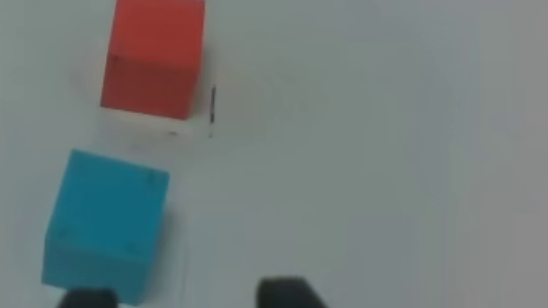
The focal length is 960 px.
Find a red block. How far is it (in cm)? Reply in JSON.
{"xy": [154, 50], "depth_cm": 40.7}
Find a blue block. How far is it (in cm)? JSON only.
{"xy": [107, 224], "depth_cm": 35.9}
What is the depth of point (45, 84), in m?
0.436
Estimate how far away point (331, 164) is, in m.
0.430
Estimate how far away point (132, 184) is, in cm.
36.9
